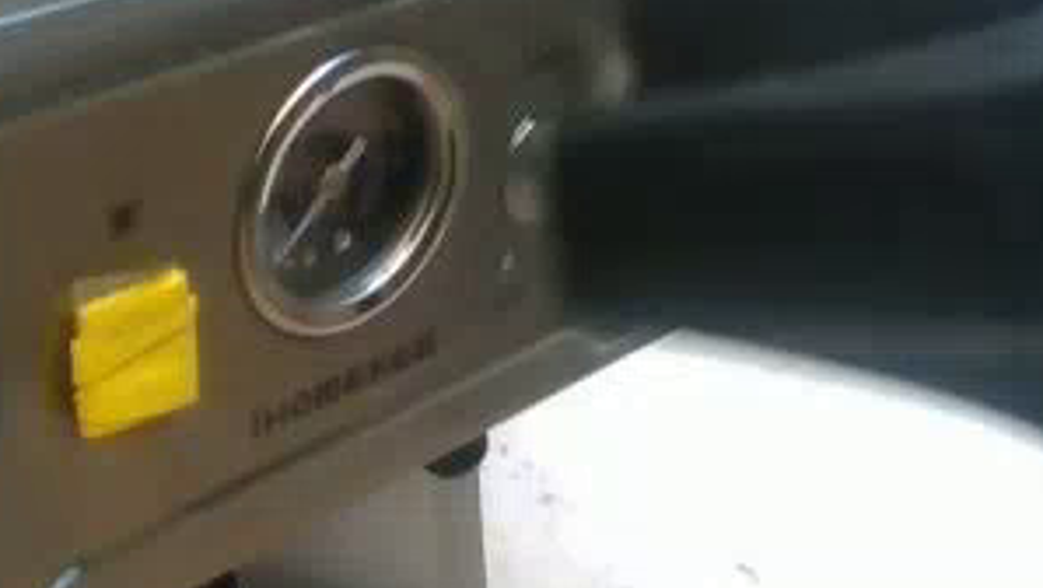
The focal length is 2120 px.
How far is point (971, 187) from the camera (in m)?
0.191
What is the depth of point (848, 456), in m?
0.775
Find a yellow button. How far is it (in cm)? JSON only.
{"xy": [134, 351], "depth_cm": 28.1}
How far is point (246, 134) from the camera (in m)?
0.286
